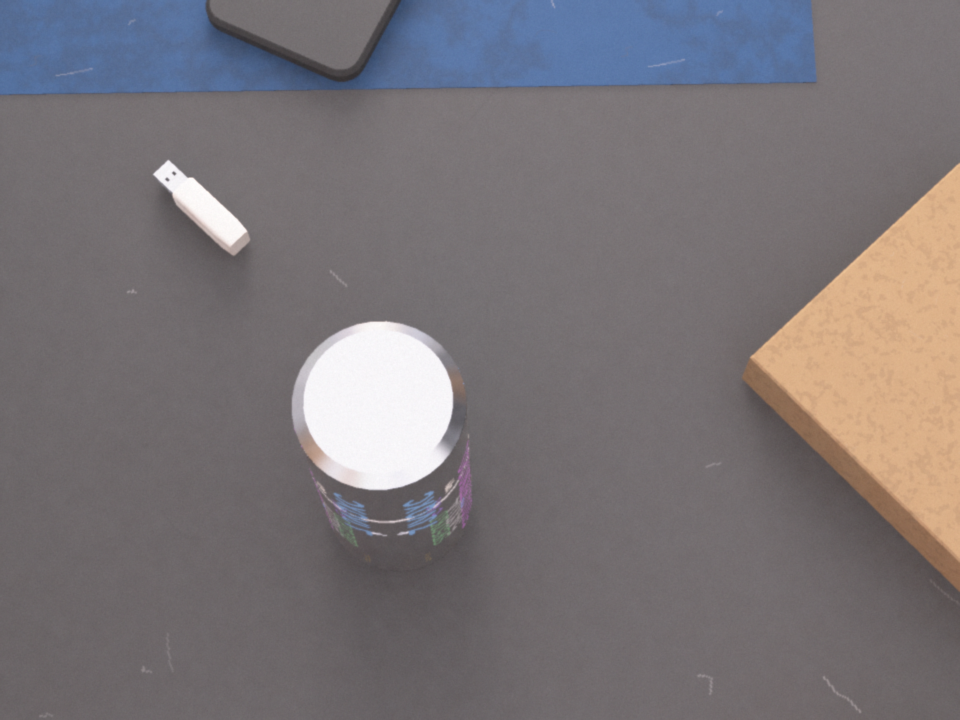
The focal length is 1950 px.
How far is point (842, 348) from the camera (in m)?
0.70
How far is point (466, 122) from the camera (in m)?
0.76
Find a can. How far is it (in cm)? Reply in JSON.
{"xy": [387, 443], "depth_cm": 58.3}
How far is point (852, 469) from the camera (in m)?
0.70
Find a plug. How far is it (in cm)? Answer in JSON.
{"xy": [203, 209], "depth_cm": 73.7}
